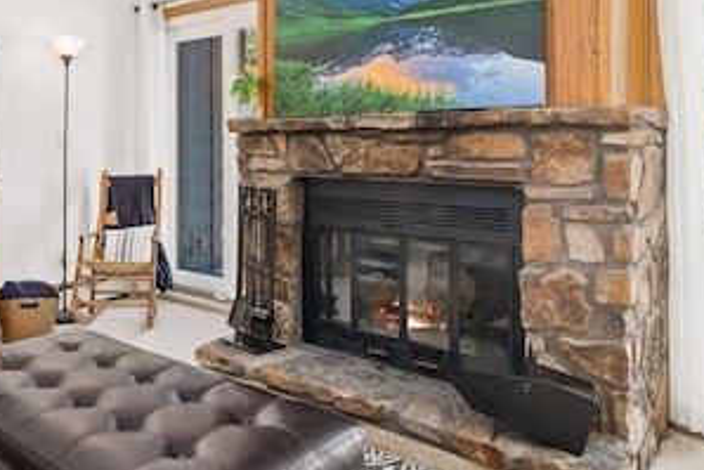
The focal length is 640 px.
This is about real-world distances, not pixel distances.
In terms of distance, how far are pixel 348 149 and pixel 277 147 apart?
0.39 m

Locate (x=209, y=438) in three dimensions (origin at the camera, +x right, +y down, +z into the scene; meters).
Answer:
(-0.35, 0.47, 1.53)

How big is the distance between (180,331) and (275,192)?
126 cm

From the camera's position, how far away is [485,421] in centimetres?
252

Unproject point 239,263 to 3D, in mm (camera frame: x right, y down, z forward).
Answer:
(-599, 141, 3297)

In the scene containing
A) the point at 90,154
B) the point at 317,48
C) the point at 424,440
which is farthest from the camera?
the point at 90,154

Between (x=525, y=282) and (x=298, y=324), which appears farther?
(x=298, y=324)

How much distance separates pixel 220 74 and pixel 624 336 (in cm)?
292

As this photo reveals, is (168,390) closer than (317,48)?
Yes

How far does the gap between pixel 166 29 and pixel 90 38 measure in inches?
22.4

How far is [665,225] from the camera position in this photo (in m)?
2.90

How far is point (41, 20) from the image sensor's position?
12.4ft

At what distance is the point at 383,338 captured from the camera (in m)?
3.02

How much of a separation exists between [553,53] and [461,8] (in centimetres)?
40

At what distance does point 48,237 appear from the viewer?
4.02 m

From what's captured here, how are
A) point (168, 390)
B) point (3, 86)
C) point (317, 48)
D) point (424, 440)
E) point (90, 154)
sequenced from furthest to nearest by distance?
point (90, 154)
point (3, 86)
point (317, 48)
point (424, 440)
point (168, 390)

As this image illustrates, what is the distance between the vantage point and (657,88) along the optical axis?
113 inches

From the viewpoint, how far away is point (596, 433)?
255 centimetres

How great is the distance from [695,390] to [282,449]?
1963 millimetres

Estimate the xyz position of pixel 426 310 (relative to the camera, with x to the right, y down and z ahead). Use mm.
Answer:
(267, 303, 2937)

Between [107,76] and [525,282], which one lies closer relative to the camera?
[525,282]

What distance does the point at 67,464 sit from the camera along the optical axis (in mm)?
1361

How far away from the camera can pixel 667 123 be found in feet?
9.18
